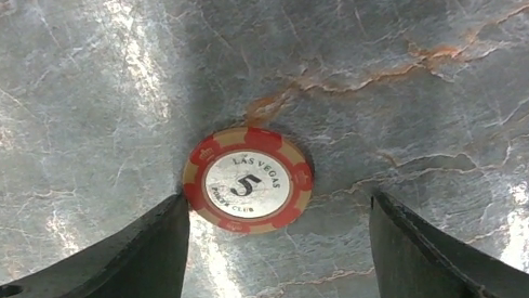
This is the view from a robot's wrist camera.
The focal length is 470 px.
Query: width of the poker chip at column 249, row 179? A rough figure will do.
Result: Side to side, the width of the poker chip at column 249, row 179 is about 4 centimetres.
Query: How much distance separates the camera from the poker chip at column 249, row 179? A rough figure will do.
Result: The distance from the camera to the poker chip at column 249, row 179 is 15 centimetres.
